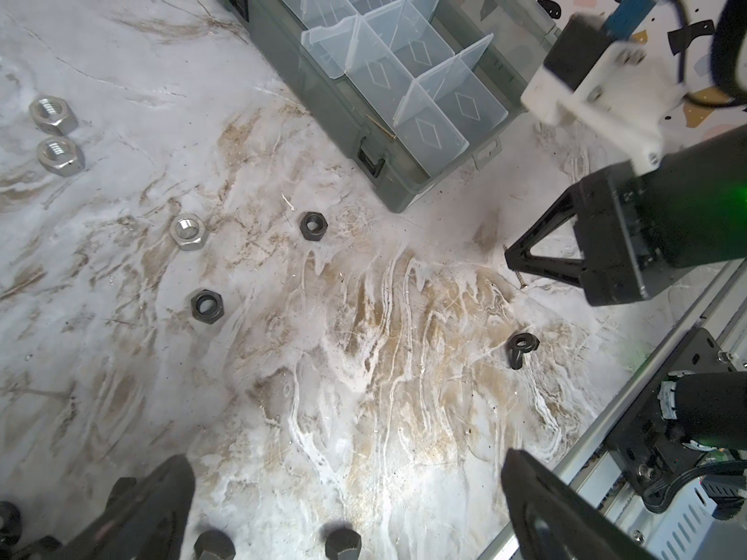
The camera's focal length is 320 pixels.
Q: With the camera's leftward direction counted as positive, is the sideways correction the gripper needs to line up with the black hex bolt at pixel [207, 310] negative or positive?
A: Positive.
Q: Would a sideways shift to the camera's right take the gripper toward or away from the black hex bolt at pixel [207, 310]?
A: Away from.
